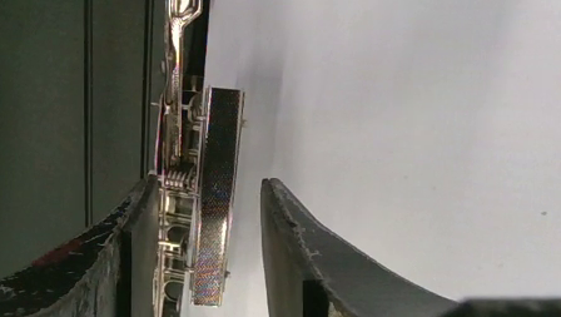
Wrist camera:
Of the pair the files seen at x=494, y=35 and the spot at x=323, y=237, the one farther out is the files seen at x=494, y=35.
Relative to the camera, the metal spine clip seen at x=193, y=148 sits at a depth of 16.5 cm.
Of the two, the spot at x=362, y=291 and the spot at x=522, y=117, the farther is the spot at x=522, y=117.
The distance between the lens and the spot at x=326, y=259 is 9.2 cm.
